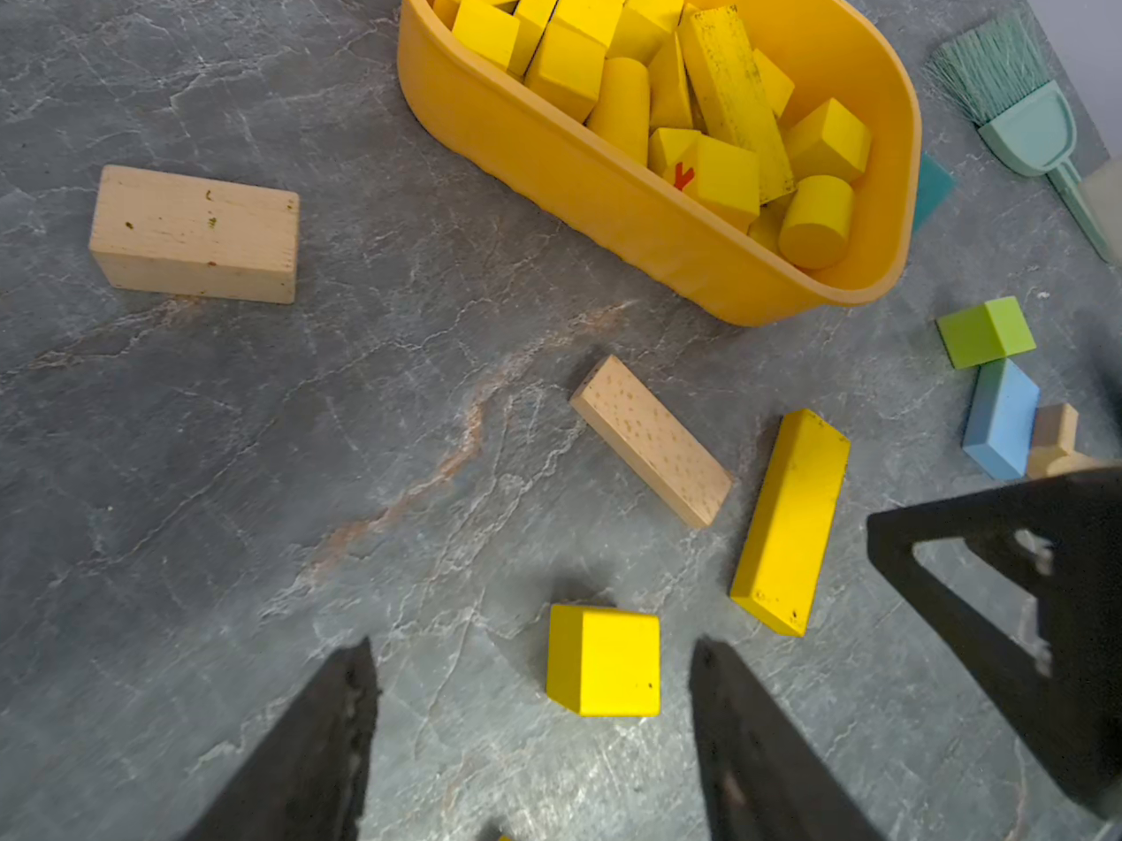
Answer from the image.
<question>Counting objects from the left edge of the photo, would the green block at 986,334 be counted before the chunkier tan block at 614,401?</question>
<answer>no</answer>
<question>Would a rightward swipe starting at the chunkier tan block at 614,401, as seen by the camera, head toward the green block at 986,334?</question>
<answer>yes</answer>
